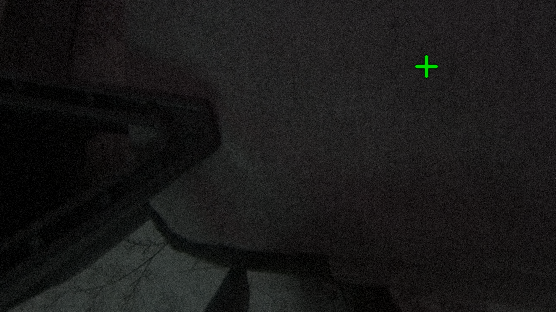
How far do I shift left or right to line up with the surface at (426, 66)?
3.1 cm to the right

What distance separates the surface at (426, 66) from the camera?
7.3 cm

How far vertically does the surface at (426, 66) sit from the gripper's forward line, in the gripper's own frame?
6.7 cm up

